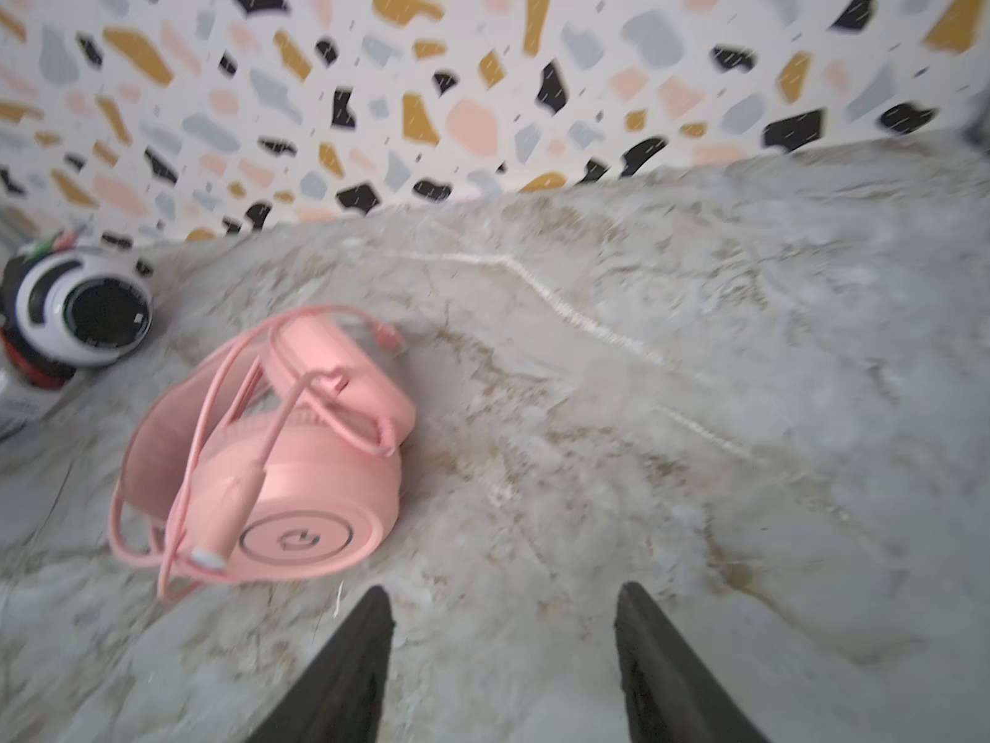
Question: How far must the arm move sideways so the gripper is aligned with the pink headphones @ (318,512)?
Answer: left by 3.4 inches

Question: depth of the pink headphones @ (318,512)
Answer: around 7.7 inches

